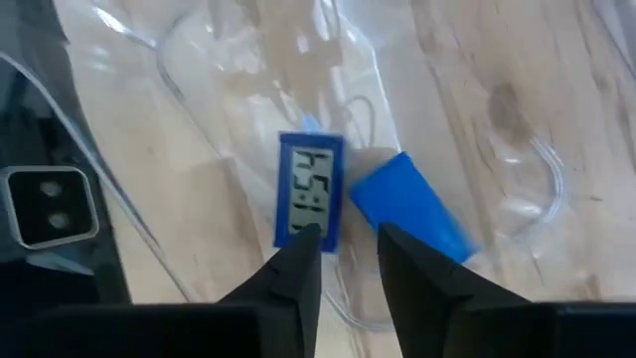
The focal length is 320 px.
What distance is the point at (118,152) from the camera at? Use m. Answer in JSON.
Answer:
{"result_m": 0.204}
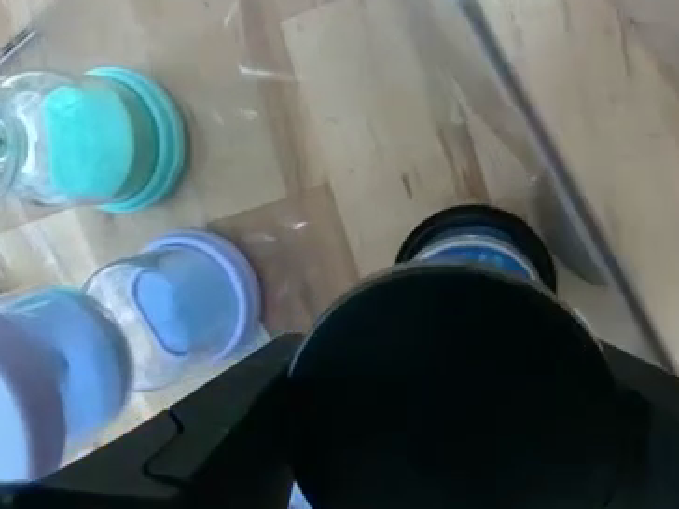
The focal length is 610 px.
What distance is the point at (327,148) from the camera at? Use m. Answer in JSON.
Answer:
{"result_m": 0.186}
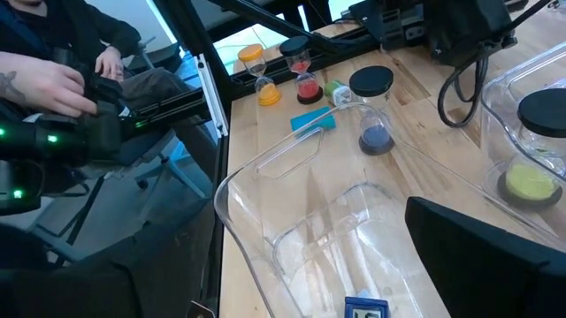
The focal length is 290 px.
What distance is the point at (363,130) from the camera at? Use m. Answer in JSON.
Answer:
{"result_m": 0.346}
